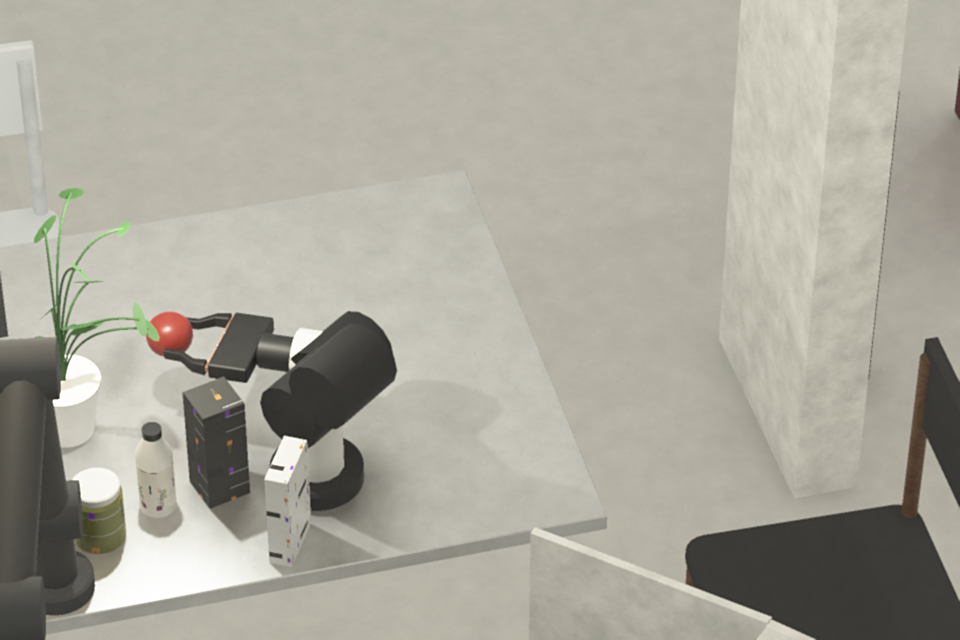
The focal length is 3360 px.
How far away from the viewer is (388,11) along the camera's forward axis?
24.958ft

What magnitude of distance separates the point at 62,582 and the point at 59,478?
23.1 centimetres

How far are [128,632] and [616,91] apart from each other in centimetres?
187.5

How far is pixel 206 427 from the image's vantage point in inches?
195.81

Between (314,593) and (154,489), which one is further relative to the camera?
(314,593)

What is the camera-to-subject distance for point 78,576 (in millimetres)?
4932

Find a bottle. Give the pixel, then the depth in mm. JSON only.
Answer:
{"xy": [155, 473], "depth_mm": 5009}

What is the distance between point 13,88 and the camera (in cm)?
616.3

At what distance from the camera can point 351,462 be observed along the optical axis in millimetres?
5111

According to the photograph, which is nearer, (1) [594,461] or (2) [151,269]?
(2) [151,269]

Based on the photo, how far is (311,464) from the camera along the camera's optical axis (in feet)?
16.58

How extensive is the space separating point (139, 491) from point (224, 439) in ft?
0.53

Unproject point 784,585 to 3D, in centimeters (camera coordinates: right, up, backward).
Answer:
(51.2, -44.6, -564.0)

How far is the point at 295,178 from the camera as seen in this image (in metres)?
7.16

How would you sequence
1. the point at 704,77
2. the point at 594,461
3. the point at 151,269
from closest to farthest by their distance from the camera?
the point at 151,269 → the point at 594,461 → the point at 704,77

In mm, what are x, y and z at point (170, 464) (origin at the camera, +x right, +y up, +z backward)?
(-463, -216, -5019)

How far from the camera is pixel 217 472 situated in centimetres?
504.5

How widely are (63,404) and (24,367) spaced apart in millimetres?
613
